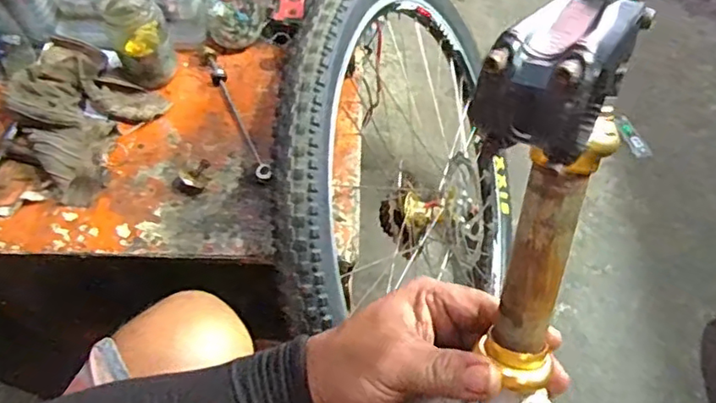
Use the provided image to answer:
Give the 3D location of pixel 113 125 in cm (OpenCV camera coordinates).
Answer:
(-26.2, -8.1, 64.2)

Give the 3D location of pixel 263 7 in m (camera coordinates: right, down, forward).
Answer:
(-0.112, -0.230, 0.708)

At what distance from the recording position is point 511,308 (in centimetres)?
31.9

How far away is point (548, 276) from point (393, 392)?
112 millimetres

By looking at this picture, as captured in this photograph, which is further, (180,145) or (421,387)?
(180,145)

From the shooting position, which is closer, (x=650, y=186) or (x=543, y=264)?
(x=543, y=264)

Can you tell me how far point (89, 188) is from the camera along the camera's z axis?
0.603 metres

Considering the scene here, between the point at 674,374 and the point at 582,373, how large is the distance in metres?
0.168

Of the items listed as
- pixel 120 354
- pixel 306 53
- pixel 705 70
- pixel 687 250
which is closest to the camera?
pixel 120 354

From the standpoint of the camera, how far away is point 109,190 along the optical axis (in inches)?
23.93

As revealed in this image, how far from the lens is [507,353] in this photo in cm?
33.0

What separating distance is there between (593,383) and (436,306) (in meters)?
0.721

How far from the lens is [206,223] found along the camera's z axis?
597mm

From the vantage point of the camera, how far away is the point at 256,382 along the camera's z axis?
388 millimetres

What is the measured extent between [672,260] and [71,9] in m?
1.014

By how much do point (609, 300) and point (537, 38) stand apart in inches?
36.72

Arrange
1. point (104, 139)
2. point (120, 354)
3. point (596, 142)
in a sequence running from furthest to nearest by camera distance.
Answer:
1. point (104, 139)
2. point (120, 354)
3. point (596, 142)

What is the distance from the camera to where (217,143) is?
649mm

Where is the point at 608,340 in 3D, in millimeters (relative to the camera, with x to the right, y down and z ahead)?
(421, 235, 1006)

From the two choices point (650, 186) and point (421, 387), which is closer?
point (421, 387)

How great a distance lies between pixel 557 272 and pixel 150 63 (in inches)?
19.89

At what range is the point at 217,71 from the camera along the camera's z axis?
0.678 metres

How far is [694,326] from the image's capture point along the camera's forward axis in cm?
102.9
